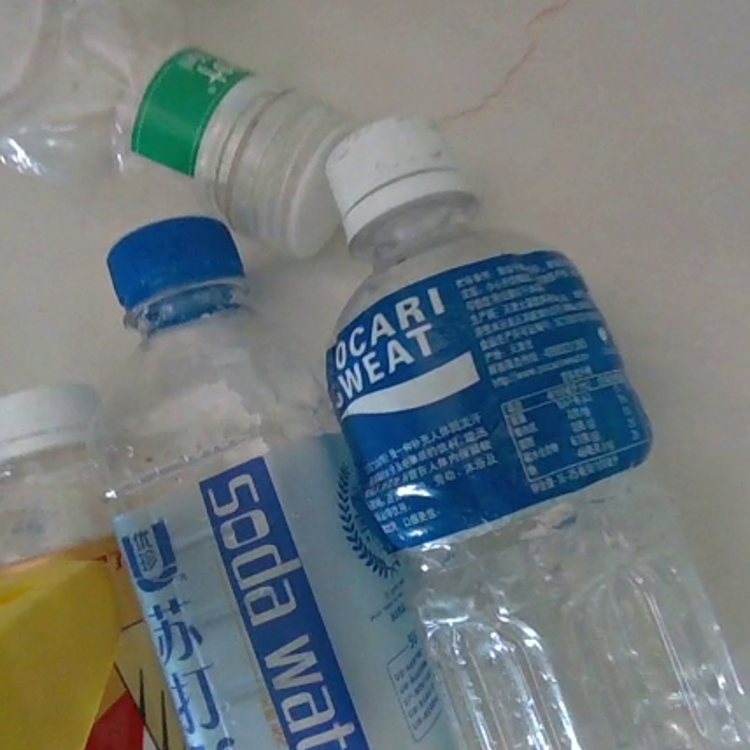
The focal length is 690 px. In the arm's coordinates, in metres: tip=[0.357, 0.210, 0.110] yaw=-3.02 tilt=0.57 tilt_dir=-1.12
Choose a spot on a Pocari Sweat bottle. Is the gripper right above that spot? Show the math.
Pocari Sweat bottle: at (482, 407)
Where the gripper would land: (480, 546)
Gap right in the picture ≈ 0.000 m
Gap up in the picture ≈ 0.026 m
Picture right, in the arm's axes = (cos(yaw), sin(yaw)) = (cos(-3.02), sin(-3.02)) = (-0.993, -0.121)
Picture up, in the arm's axes = (-sin(yaw), cos(yaw)) = (0.121, -0.993)
Move = gap right × picture right + gap up × picture up = 0.000 × (-0.993, -0.121) + 0.026 × (0.121, -0.993) = (0.003, -0.026) m
Target = tip + move = (0.357, 0.210) + (0.003, -0.026) = (0.360, 0.184) m
Distance to move = √(0.003² + (-0.026)²) = 0.026 m
Lined up (within 0.02 m)? 0.026 ≥ 0.02, so no
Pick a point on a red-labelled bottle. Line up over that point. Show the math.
Red-labelled bottle: at (27, 458)
Where the gripper would land: (480, 546)
Gap right in the picture ≈ -0.118 m
Gap up in the picture ≈ 0.011 m
Picture right, in the arm's axes = (cos(yaw), sin(yaw)) = (cos(-3.02), sin(-3.02)) = (-0.993, -0.121)
Picture up, in the arm's axes = (-sin(yaw), cos(yaw)) = (0.121, -0.993)
Move = gap right × picture right + gap up × picture up = -0.118 × (-0.993, -0.121) + 0.011 × (0.121, -0.993) = (0.119, 0.003) m
Target = tip + move = (0.357, 0.210) + (0.119, 0.003) = (0.476, 0.213) m
Distance to move = √(0.119² + 0.003²) = 0.119 m
Lined up before moving (within 0.02 m)? 0.119 ≥ 0.02, so no
